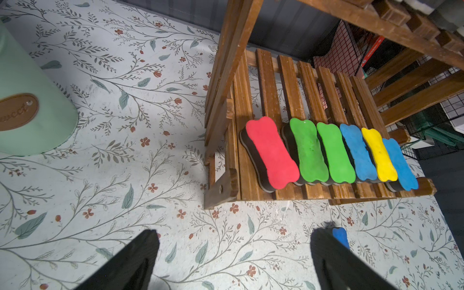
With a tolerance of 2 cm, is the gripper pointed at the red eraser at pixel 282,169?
No.
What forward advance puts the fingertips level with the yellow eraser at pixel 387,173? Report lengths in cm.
10.2
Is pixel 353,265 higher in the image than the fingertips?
No.
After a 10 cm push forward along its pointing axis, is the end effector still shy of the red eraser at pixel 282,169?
No.
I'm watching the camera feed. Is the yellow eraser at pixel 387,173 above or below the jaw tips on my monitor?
Above.
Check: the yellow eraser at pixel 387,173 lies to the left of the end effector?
No.
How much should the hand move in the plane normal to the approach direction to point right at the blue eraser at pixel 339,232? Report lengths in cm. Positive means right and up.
[21.3, -20.2]
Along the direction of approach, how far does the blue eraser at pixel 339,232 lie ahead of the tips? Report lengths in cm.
15.2
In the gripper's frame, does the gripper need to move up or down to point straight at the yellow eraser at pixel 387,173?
down
